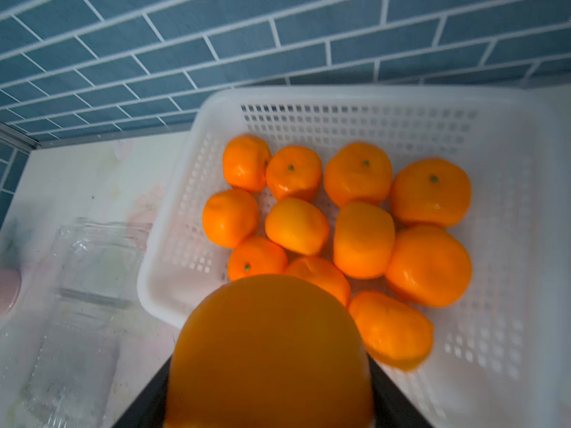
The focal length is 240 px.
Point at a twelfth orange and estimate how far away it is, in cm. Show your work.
Location: (269, 344)
Edges: (174, 351), (365, 351)
Size in pixels = 365 - 174 = 191 px
True size ≈ 6.2 cm
Distance = focal length * true size / size in pixels = 240 * 6.2 / 191 = 7.8 cm
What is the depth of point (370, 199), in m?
0.270
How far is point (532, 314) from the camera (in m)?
0.172
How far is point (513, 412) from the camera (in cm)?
16.1
